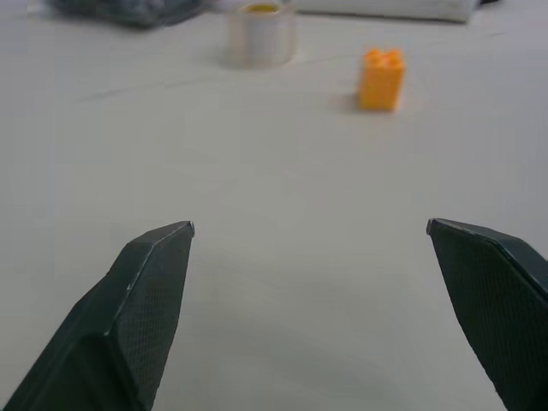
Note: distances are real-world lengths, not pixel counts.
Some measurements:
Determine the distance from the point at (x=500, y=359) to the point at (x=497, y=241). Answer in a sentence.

Going straight from the point at (x=500, y=359) to the point at (x=497, y=241) covers 24 millimetres.

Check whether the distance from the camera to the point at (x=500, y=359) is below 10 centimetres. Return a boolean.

True

